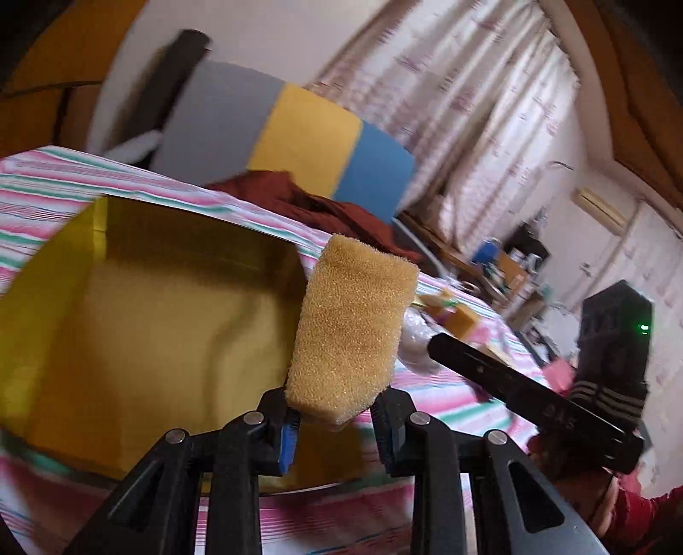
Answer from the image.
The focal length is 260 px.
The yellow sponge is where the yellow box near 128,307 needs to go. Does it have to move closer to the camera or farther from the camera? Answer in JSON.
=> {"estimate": "closer"}
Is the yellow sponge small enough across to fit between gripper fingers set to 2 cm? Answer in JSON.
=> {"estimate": false}
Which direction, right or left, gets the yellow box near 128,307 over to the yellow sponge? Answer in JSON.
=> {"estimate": "right"}
